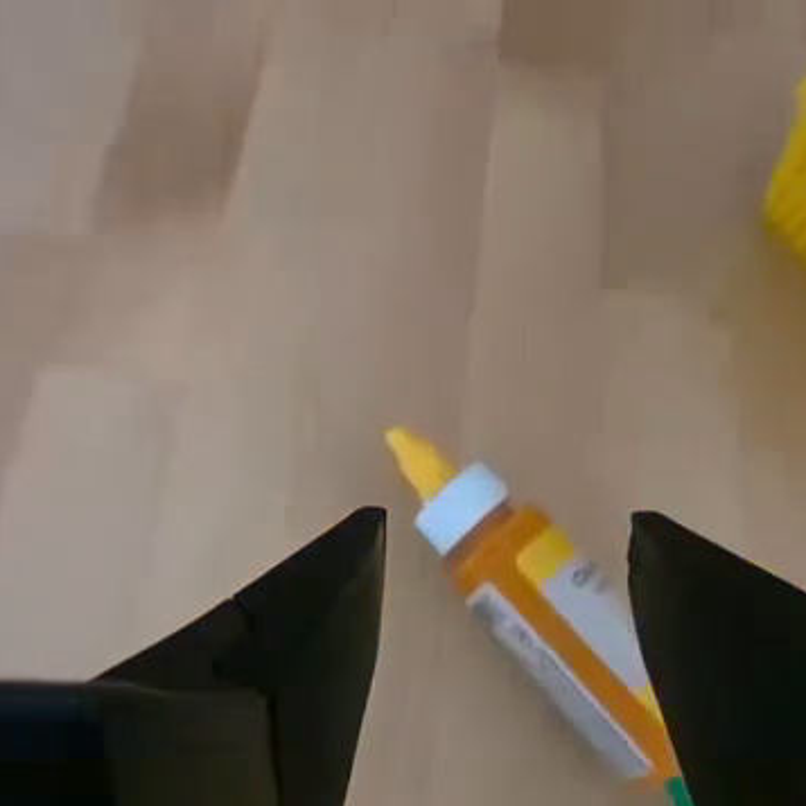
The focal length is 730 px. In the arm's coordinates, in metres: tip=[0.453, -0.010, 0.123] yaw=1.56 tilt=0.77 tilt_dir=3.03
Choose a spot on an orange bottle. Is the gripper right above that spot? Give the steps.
Orange bottle: pixel (542, 621)
Going straight down, the gripper lands at: (430, 639)
Gap right in the picture ≈ 0.027 m
Gap up in the picture ≈ 0.001 m
Picture right, in the arm's axes = (cos(yaw), sin(yaw)) = (cos(1.56), sin(1.56)) = (0.011, 1.000)
Picture up, in the arm's axes = (-sin(yaw), cos(yaw)) = (-1.000, 0.011)
Move = gap right × picture right + gap up × picture up = 0.027 × (0.011, 1.000) + 0.001 × (-1.000, 0.011) = (-0.001, 0.027) m
Target = tip + move = (0.453, -0.010) + (-0.001, 0.027) = (0.452, 0.017) m
Length of the move = √((-0.001)² + 0.027²) = 0.027 m
Lined up (within 0.02 m)? 0.027 ≥ 0.02, so no
